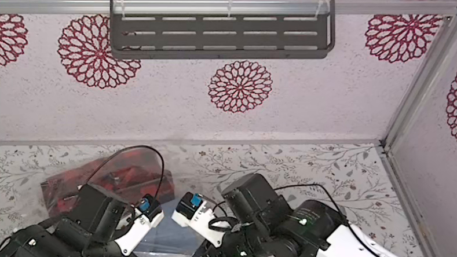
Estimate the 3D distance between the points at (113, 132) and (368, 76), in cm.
70.4
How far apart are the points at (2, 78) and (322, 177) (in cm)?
88.3
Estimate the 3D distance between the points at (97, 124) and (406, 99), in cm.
84.5
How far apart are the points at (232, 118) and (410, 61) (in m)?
0.465
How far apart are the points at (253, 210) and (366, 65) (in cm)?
70.9
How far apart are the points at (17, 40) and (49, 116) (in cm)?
23.2
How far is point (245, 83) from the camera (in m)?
1.138
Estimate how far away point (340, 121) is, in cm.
123.9
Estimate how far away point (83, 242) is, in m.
0.536
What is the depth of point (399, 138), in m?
1.238
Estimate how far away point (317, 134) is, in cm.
127.4
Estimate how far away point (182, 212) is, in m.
0.678
